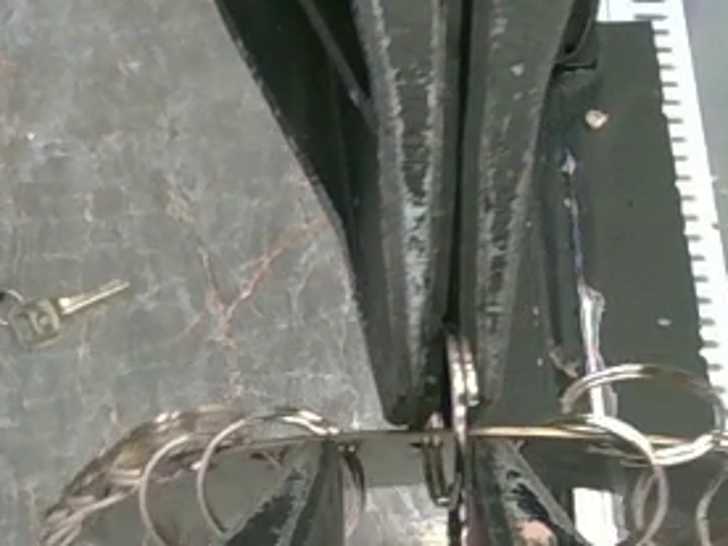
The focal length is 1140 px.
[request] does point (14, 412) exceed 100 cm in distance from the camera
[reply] nope
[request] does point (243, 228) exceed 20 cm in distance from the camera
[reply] yep
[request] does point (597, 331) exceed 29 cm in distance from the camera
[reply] yep
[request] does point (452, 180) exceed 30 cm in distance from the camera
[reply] nope
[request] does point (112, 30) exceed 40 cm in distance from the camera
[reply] yep
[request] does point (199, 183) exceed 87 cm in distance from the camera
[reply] nope
